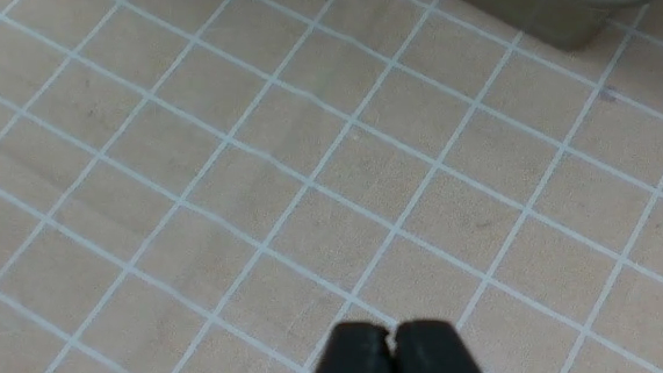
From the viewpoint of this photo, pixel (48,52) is 53.9 cm away.
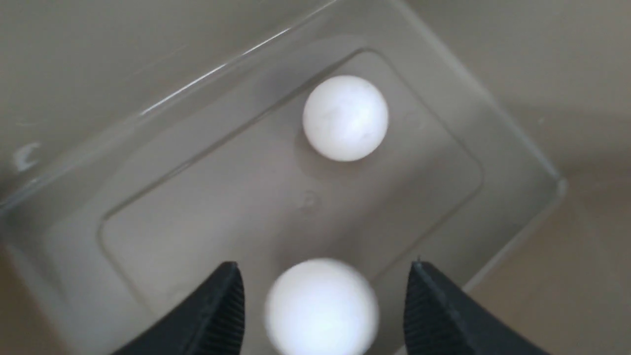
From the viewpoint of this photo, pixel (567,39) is 20.6 cm away.
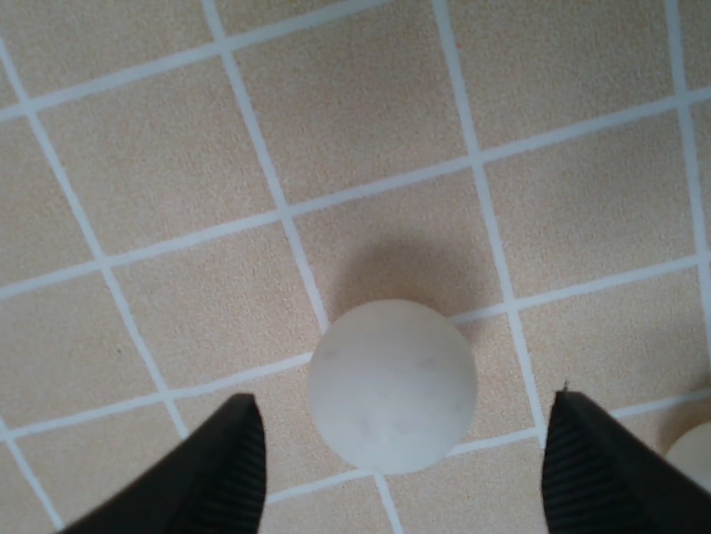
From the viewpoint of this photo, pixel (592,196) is 15.5 cm away.
